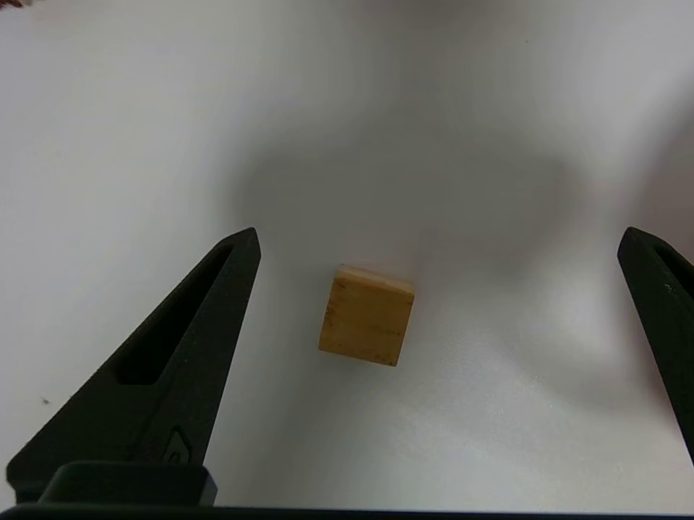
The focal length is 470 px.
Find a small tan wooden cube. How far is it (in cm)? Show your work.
Location: (365, 325)
Endpoints: (326, 305), (407, 326)
Size in the image = √((407 − 326)² + (326 − 305)²) = 84 px
True size ≈ 2.5 cm
Depth = focal length × true size / size in the image = 470 × 2.5 / 84 = 14.0 cm
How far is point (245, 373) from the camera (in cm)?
16.8
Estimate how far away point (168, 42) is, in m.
0.156
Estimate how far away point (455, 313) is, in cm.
16.9
